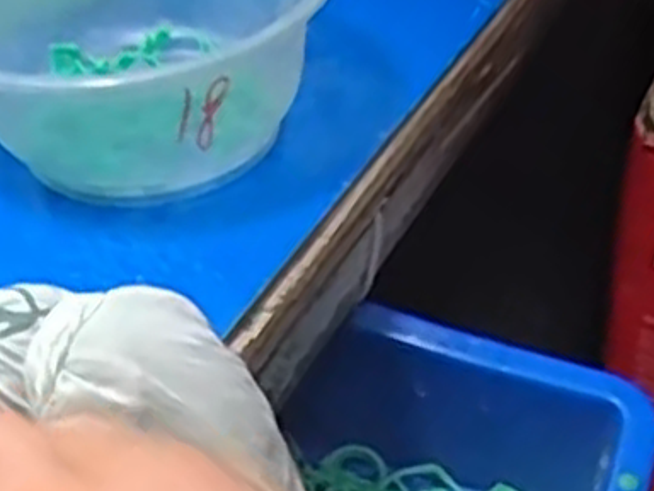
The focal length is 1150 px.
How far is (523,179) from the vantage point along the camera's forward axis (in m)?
0.628

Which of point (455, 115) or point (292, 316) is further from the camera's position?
point (455, 115)

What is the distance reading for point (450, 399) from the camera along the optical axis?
0.419 m

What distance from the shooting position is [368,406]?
17.14 inches

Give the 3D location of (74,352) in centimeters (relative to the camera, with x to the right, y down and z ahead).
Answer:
(-5.8, 2.5, 26.6)

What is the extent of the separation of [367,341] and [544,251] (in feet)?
0.844

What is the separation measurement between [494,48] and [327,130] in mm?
99

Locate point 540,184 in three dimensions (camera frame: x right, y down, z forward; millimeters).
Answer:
(117, -33, 628)

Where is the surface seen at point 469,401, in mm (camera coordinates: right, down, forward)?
(52, 57, 417)

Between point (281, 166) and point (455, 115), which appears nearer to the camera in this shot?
point (281, 166)

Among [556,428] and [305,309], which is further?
[556,428]

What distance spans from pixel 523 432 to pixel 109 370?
0.199 m

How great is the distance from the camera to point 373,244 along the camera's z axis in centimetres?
40.2

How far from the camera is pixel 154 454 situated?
0.232 m

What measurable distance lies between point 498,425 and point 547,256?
245 mm

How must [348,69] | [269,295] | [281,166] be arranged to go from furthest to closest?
[348,69] → [281,166] → [269,295]

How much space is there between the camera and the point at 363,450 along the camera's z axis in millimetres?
447

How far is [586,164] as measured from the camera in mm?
624

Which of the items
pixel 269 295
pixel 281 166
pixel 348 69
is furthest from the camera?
pixel 348 69

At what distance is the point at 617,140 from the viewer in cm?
62.5

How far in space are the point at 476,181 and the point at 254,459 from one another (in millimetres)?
391

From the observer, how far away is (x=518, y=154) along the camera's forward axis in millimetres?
618

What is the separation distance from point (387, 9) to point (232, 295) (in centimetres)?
17.6
